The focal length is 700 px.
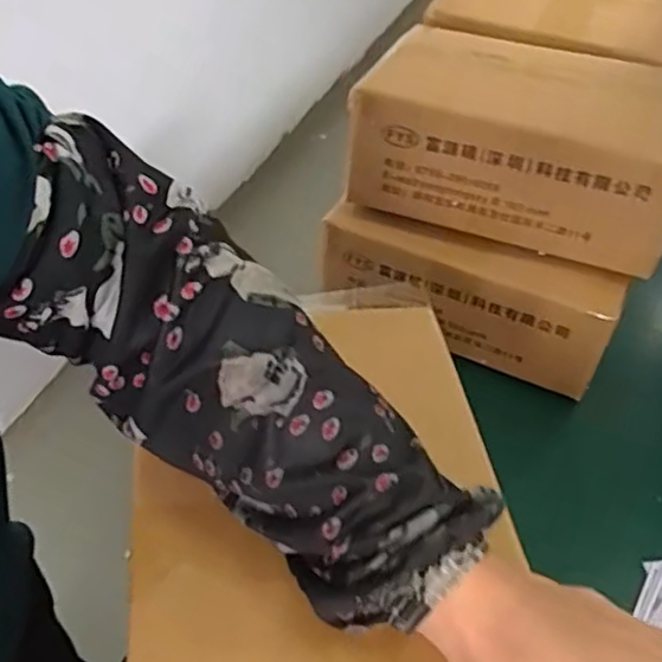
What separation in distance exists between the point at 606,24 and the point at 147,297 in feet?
1.939

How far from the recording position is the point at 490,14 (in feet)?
2.228

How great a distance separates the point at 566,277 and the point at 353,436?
0.374 meters

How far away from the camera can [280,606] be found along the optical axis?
0.949 ft

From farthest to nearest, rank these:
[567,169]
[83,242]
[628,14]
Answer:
1. [628,14]
2. [567,169]
3. [83,242]

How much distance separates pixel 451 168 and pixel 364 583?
40.0cm

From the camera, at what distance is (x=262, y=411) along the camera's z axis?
263mm

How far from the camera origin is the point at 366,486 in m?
0.252

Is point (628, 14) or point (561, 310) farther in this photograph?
point (628, 14)

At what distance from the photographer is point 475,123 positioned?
1.776 feet

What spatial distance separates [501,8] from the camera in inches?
26.88

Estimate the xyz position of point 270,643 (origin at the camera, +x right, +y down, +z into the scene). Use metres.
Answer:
(-0.024, 0.125, 0.279)

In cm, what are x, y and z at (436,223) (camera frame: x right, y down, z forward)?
(9.1, -9.3, 60.6)

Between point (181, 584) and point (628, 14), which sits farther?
point (628, 14)

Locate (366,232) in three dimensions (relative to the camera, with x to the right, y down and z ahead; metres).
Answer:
(0.032, -0.088, 0.627)

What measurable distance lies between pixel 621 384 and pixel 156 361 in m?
0.583

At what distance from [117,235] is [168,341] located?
4.4 centimetres

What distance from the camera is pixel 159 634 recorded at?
0.280 m

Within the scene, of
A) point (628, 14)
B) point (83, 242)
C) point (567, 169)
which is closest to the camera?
point (83, 242)

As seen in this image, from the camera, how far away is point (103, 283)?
26.6 centimetres

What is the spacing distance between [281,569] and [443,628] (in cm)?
8.2

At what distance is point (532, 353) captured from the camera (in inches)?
24.07

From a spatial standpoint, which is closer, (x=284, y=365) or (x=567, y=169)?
(x=284, y=365)
